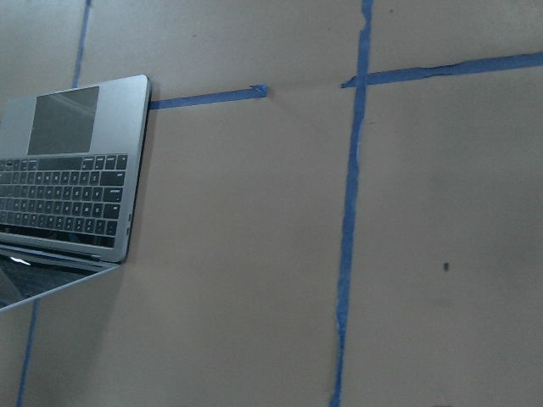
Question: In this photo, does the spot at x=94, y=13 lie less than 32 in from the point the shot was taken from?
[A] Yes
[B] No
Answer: A

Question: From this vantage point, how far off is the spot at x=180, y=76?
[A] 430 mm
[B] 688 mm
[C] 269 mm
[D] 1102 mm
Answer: A

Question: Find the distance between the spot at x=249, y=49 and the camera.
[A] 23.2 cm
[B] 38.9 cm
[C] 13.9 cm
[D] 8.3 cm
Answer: B

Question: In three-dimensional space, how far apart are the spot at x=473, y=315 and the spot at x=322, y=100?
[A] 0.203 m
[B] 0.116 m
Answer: A

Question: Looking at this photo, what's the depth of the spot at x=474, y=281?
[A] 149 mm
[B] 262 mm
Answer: B

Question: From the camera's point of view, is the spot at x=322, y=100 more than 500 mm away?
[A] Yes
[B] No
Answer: B

